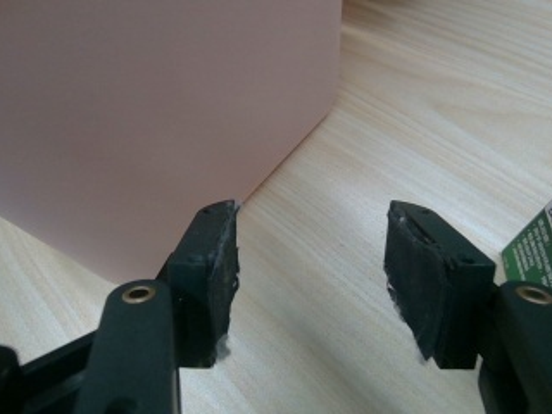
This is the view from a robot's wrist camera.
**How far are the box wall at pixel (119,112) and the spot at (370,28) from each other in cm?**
18.6 centimetres.

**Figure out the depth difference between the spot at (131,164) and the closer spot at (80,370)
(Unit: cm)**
4.5 centimetres.

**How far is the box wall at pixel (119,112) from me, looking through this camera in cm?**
9.7 centimetres.

